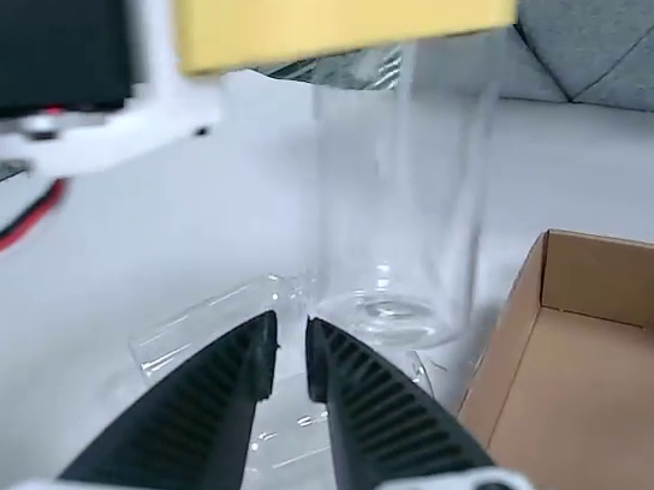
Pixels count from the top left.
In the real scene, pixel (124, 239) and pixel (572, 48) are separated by 37.8 centimetres, point to point.
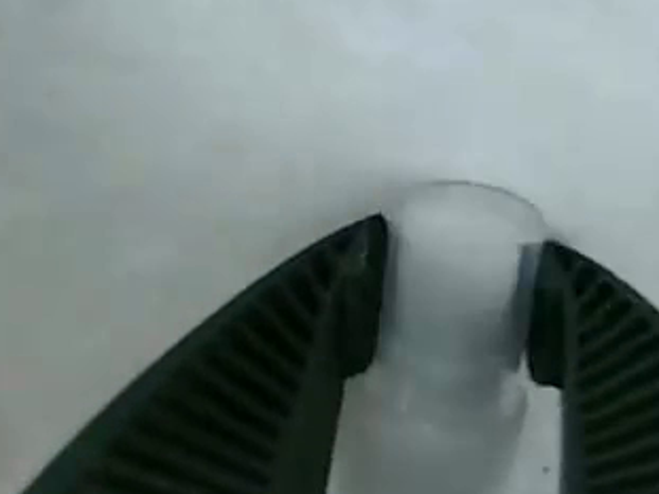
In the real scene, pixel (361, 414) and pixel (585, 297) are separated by 4.1 centimetres, point to point.
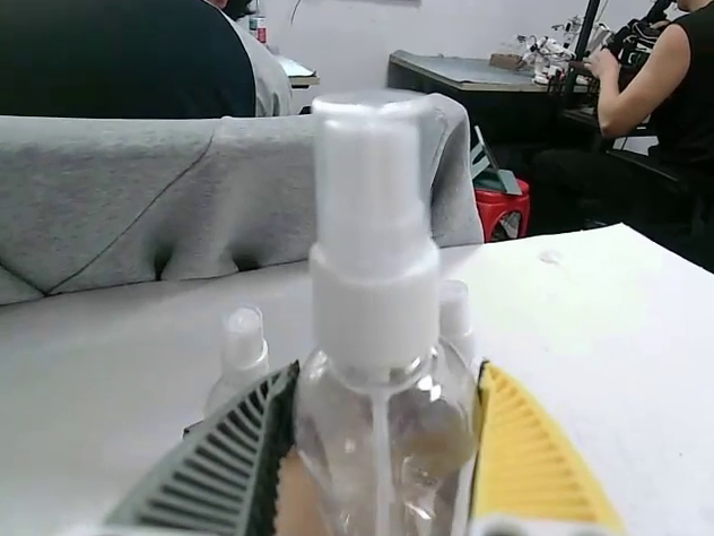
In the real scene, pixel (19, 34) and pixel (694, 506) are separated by 66.8 centimetres, point to point.
